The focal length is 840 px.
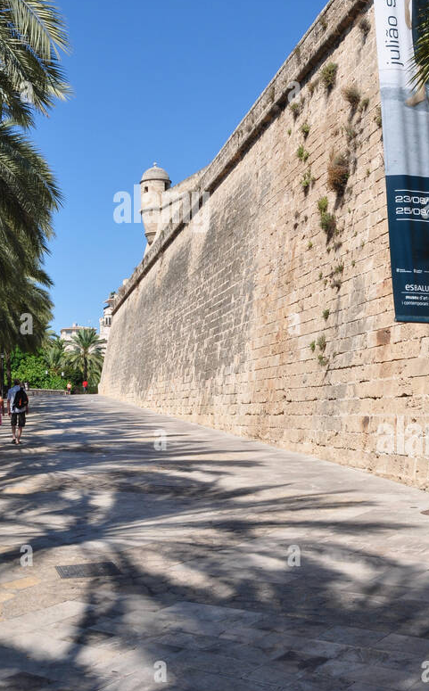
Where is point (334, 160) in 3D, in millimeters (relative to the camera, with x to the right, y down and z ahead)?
(1863, -2869, 12916)

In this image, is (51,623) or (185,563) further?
(185,563)

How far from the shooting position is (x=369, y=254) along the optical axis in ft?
37.6

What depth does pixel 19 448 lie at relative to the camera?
52.9 feet

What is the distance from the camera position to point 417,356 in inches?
379

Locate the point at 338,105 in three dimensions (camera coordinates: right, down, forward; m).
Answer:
(2.01, -3.87, 13.41)

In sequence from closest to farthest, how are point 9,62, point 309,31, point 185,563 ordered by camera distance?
point 185,563 → point 9,62 → point 309,31

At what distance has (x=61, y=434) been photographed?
19769 mm

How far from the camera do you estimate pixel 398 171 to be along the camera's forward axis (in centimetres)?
779

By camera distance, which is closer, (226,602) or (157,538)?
(226,602)

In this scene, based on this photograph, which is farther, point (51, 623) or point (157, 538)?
point (157, 538)

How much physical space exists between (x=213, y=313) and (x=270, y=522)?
15.7 meters

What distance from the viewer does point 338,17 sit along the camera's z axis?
13.1m

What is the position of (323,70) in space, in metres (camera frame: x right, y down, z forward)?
(1.88, -4.72, 14.20)

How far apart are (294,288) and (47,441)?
245 inches

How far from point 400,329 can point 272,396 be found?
228 inches

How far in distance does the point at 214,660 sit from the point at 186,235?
89.1ft

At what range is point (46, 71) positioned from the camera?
10.6 meters

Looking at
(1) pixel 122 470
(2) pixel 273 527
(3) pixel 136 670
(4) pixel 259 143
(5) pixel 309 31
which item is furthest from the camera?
(4) pixel 259 143

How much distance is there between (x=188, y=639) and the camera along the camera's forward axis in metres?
4.58

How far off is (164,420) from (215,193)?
22.7 ft

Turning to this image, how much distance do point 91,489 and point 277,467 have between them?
9.04 ft

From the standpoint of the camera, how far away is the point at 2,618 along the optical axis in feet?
16.2
